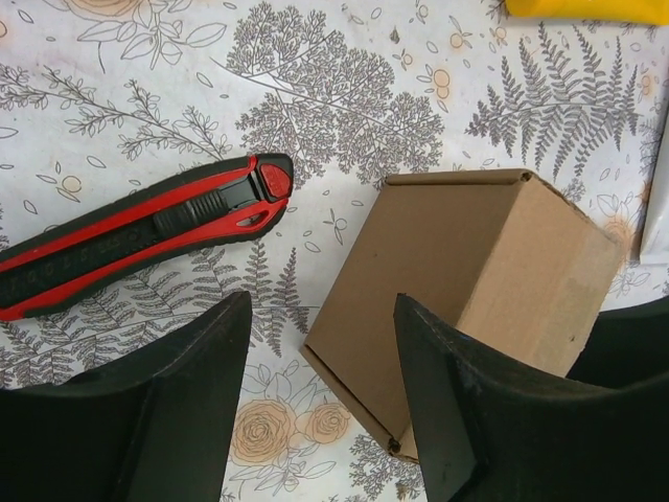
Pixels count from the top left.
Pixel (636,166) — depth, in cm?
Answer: 30.9 centimeters
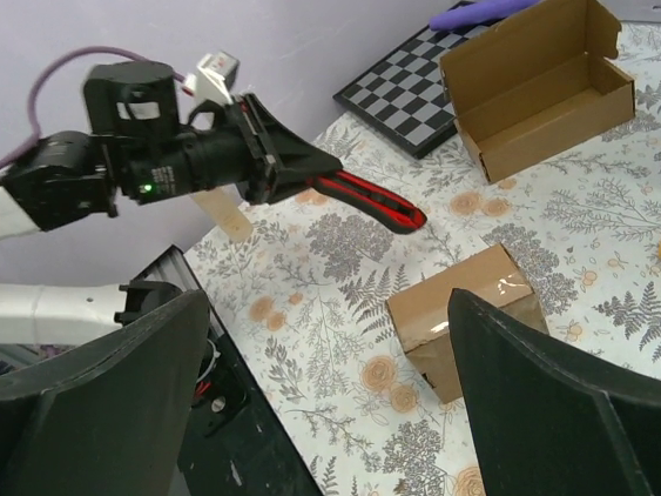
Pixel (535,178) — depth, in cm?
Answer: 54.2 centimeters
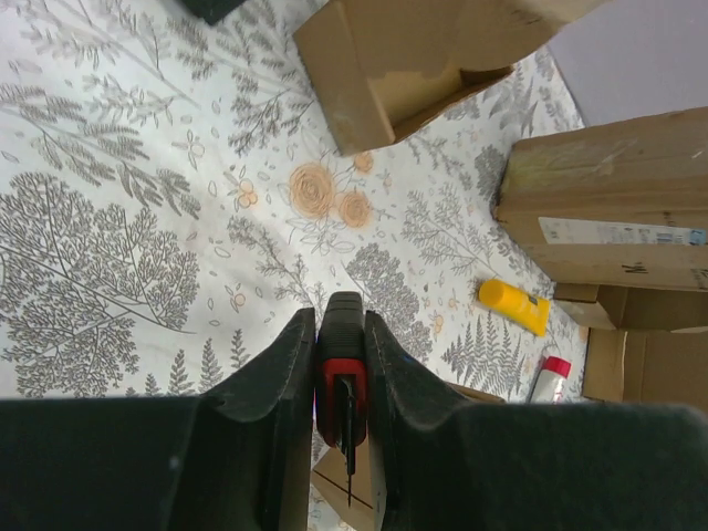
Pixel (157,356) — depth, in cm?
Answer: 24.4 centimeters
